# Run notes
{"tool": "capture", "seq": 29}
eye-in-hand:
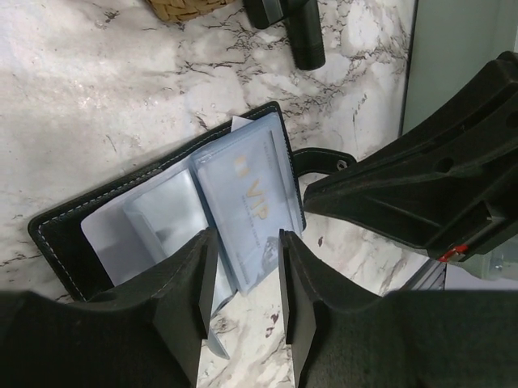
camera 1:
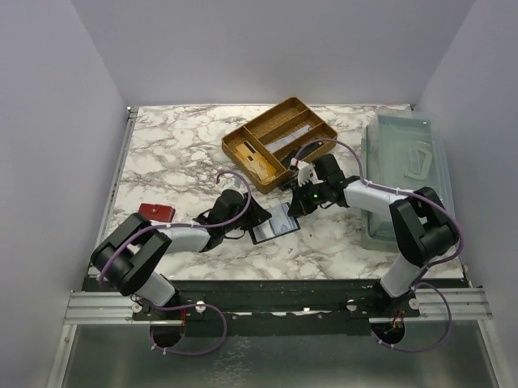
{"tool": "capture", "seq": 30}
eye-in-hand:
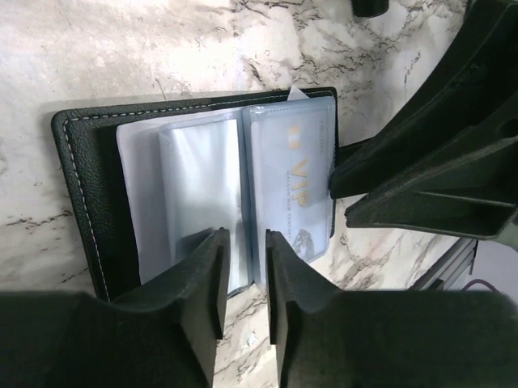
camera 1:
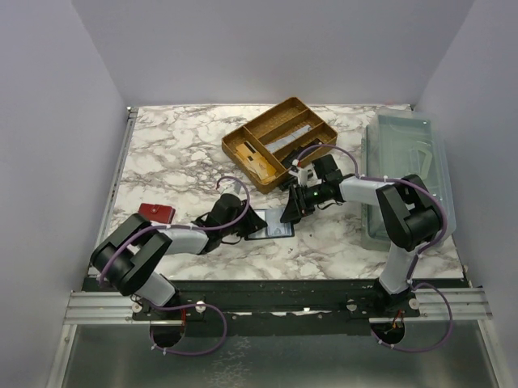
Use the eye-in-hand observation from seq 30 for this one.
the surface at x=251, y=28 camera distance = 5.8 inches
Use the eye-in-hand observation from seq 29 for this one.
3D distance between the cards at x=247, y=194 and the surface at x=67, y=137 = 3.7 inches
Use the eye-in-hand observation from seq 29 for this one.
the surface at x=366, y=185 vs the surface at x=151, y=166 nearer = the surface at x=151, y=166
